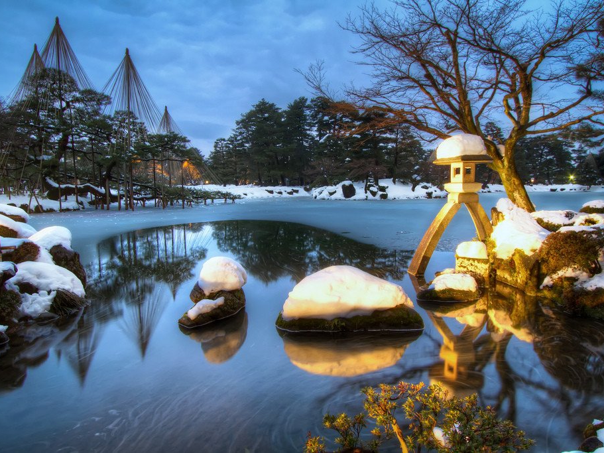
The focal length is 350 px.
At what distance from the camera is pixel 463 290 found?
601 centimetres

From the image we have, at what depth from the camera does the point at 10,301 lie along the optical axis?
17.2 feet

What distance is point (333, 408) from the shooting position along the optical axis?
3232 mm

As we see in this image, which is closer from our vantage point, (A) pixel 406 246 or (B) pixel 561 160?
(A) pixel 406 246

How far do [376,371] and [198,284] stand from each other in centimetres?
330

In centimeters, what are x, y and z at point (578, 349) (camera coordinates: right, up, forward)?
(341, -151, 418)

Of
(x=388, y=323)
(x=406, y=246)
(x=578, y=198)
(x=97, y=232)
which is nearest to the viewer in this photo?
(x=388, y=323)

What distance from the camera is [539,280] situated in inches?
241

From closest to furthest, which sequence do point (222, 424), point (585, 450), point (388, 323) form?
point (585, 450)
point (222, 424)
point (388, 323)

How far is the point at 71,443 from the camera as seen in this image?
9.71 feet

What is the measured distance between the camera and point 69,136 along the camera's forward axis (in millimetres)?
20777

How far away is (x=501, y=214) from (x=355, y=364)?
5.14m

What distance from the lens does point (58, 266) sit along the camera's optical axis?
642cm

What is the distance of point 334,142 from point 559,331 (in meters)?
29.5

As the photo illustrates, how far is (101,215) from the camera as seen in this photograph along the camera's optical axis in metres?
18.4

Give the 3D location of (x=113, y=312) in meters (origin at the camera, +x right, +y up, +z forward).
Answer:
(-3.19, -1.46, 5.96)

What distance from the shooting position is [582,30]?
6901 millimetres

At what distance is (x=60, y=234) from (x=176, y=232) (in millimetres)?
6953

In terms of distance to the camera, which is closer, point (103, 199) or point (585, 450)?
point (585, 450)

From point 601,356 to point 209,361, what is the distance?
4.66 meters

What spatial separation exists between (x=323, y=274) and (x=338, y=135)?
5313mm

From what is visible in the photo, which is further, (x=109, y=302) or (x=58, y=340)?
(x=109, y=302)

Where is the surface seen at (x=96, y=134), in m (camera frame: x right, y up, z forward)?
(-11.68, 5.21, 19.99)
